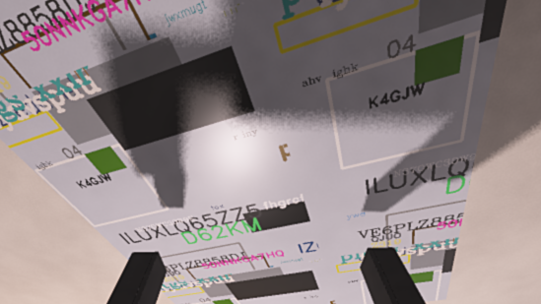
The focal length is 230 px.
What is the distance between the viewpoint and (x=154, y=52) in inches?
3.35

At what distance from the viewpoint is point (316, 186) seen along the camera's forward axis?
4.76 inches

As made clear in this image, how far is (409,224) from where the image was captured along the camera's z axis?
13.7 centimetres

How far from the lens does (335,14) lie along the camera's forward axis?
3.17 inches

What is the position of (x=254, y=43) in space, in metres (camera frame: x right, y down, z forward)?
(-0.006, -0.039, 0.085)

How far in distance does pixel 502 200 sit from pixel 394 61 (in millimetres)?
103

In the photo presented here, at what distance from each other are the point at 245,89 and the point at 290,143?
3.2 cm

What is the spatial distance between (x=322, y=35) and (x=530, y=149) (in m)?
0.110

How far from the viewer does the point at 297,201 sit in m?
0.126

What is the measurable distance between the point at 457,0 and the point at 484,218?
4.66 inches

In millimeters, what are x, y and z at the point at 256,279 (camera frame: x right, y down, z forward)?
(-10, 94, 168)

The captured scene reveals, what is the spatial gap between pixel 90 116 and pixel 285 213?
0.107 m

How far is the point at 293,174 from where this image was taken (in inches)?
4.59

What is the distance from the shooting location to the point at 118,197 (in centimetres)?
12.3

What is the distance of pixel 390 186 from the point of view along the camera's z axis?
12.1 cm

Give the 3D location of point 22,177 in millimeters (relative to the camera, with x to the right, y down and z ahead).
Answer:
(-132, 14, 116)

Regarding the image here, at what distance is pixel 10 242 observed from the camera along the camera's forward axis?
0.144 metres
